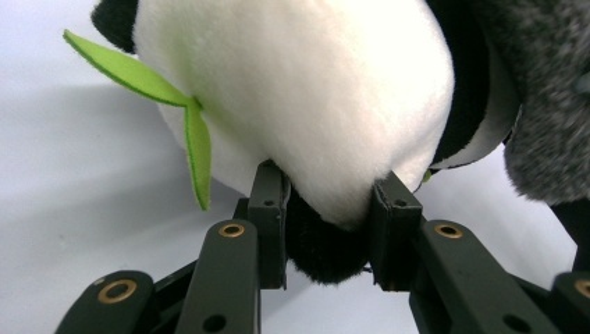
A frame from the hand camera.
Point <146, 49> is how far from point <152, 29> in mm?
Roughly 7 millimetres.

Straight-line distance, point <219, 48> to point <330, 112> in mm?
It comes to 43 millimetres.

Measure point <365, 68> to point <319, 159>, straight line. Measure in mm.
About 36 millimetres apart.

